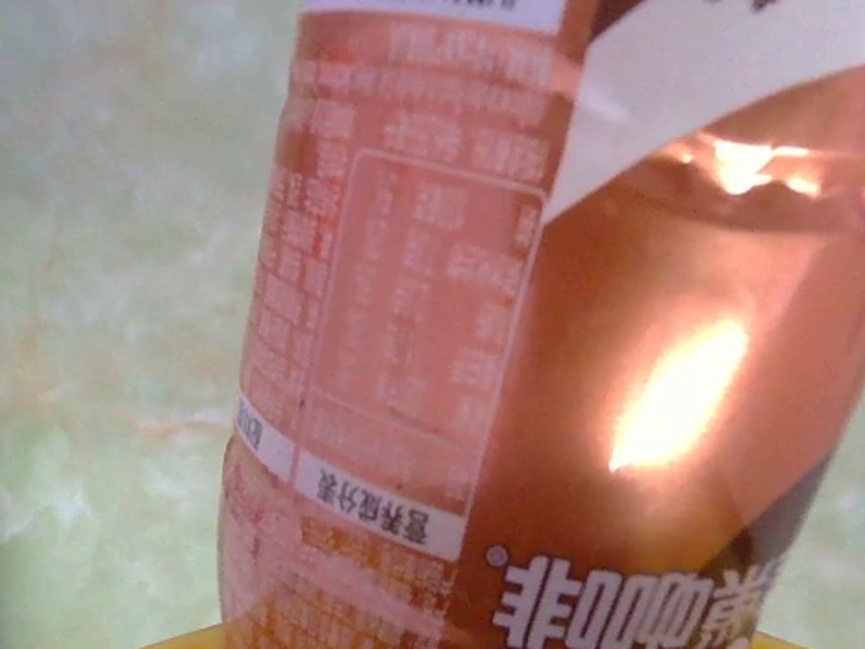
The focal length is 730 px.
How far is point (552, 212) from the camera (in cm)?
5.0
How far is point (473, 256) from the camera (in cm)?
5.2
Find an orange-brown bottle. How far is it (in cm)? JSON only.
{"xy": [606, 197], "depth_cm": 4.9}
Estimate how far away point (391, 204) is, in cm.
5.3
